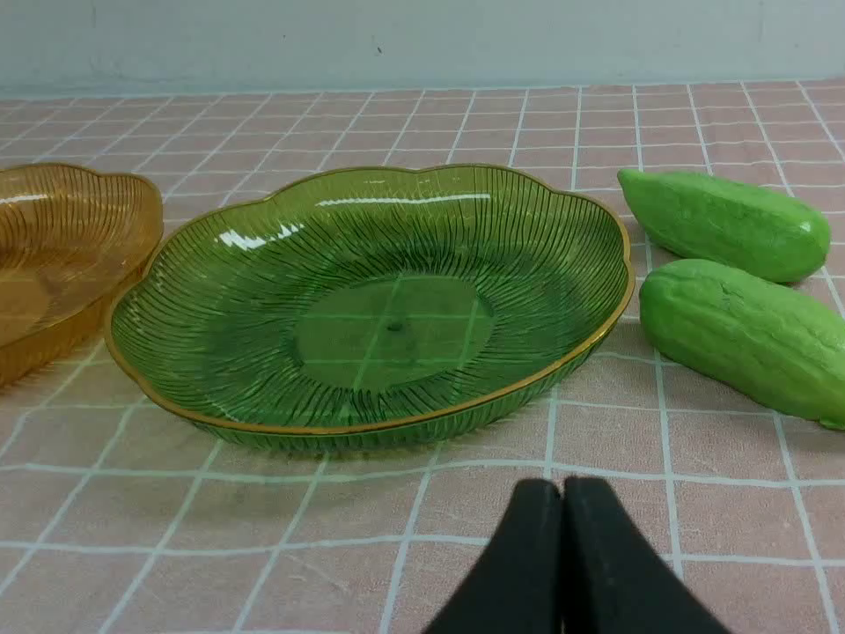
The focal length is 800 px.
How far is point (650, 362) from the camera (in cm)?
38.3
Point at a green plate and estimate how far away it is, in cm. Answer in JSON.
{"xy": [185, 318], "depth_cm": 39.9}
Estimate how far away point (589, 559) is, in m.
0.091
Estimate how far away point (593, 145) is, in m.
0.625
